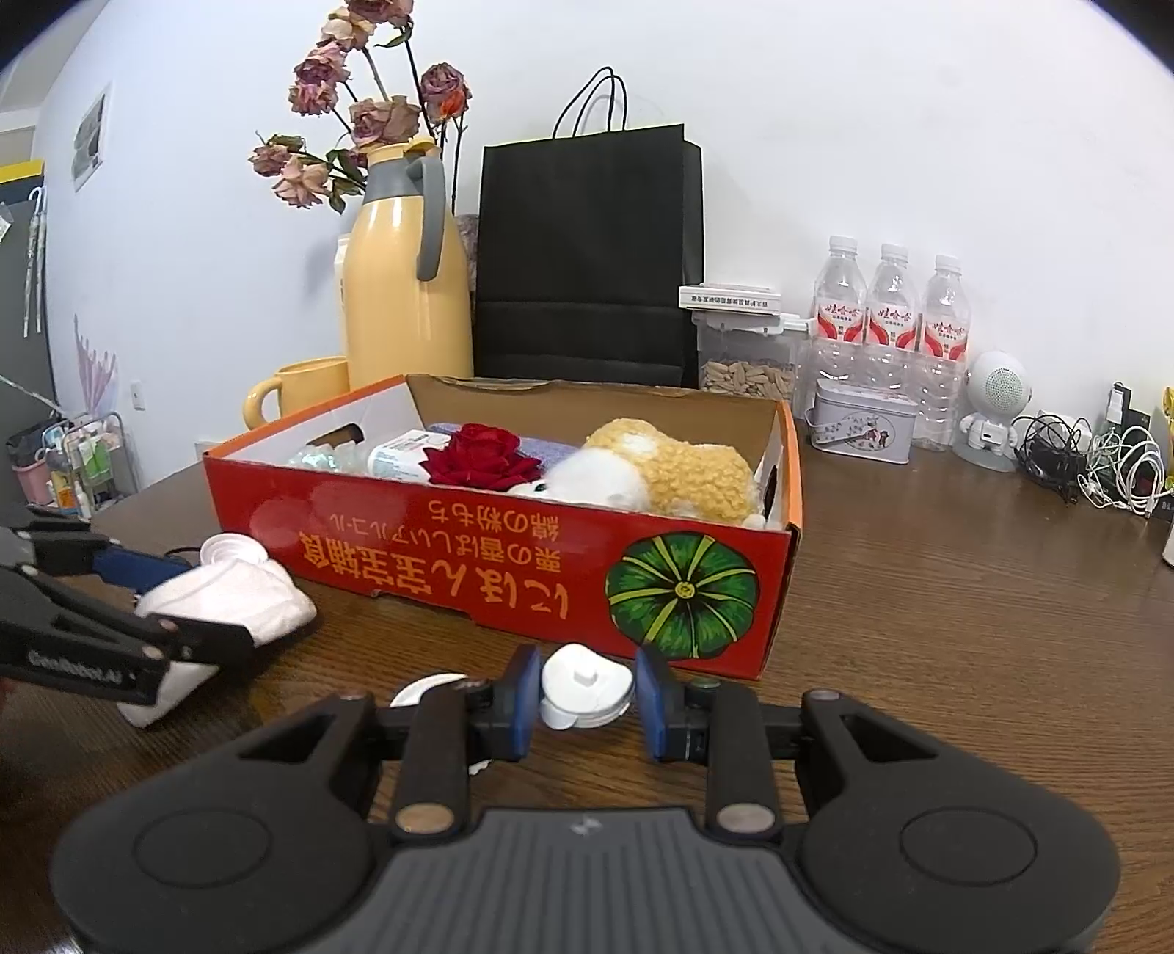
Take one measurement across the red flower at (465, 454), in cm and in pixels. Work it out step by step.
Actual size: about 6.3 cm
Opposite edges: (424, 450), (539, 462)
Size in the image = sqrt((539 - 424)^2 + (462 - 450)^2) = 116 px
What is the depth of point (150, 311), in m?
1.04
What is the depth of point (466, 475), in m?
0.26
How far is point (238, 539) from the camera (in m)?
0.27
